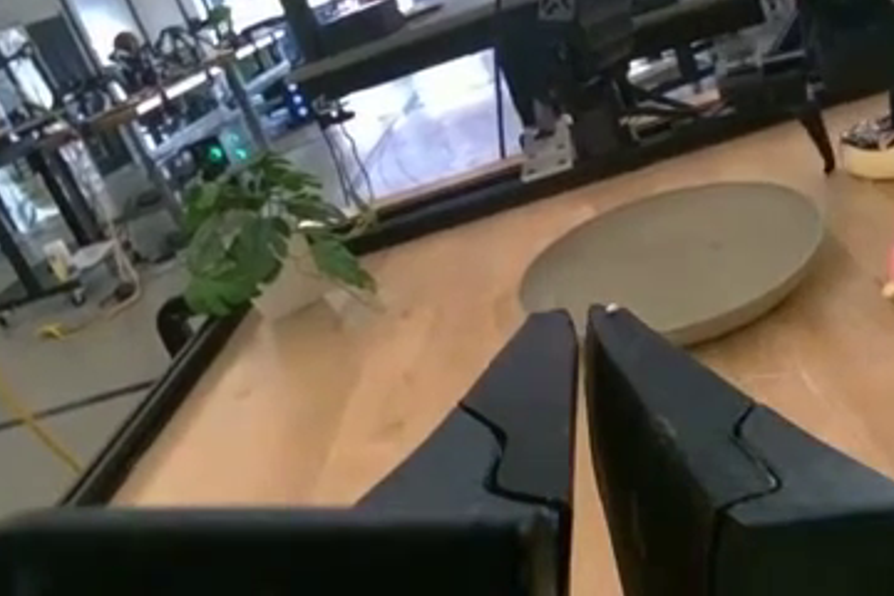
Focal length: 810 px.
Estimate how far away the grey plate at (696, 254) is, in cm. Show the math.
Actual span ≈ 18.8 cm
Opposite edges: (527, 312), (823, 227)
Span in the image = √((823 − 527)² + (312 − 227)²) = 308 px
Depth = focal length × actual span ÷ span in the image = 810 × 18.8 ÷ 308 = 49.4 cm
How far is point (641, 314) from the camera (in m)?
0.481
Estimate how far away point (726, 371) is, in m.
0.412
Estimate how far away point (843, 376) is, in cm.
37.7
